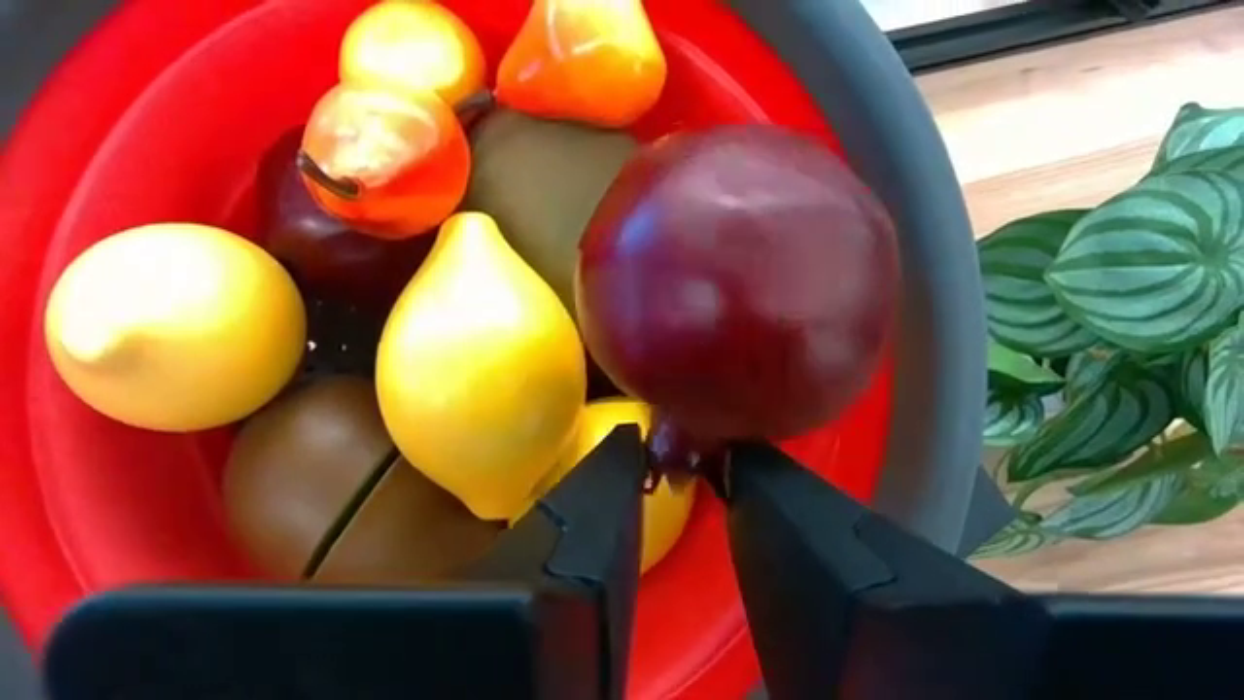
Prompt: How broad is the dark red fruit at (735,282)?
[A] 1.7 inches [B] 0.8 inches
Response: A

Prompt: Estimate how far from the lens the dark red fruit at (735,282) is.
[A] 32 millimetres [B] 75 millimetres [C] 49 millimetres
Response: B

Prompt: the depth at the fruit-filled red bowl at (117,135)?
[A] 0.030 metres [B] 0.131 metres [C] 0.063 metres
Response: B

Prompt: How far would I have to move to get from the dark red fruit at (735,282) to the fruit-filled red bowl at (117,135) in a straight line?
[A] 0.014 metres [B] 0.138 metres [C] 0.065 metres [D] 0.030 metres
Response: B

